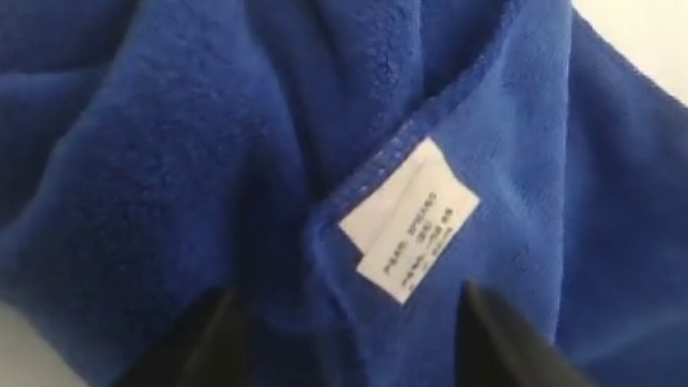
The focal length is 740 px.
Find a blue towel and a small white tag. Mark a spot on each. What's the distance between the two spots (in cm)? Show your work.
Blue towel: at (155, 91), depth ≈ 12.5 cm
Small white tag: at (435, 207), depth ≈ 15.0 cm
Difference in the image plane ≈ 5.5 cm
Depth difference = 15.0 - 12.5 = 2.5 cm
Distance = √(difference in the image plane² + depth difference²) = √(5.5² + 2.5²) = 6.0 cm
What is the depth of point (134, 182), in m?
0.123
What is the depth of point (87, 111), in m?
0.122
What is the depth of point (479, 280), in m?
0.158
